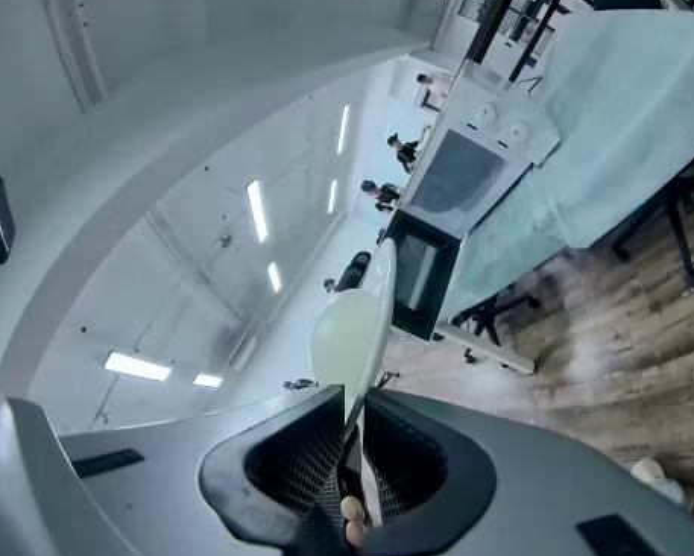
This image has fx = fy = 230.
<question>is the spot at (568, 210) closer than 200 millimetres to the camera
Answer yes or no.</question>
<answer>no</answer>
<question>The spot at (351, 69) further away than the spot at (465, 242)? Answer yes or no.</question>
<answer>yes</answer>
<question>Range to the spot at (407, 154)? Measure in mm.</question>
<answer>3455</answer>
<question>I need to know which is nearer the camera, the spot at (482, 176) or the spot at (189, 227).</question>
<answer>spot at (482, 176)</answer>
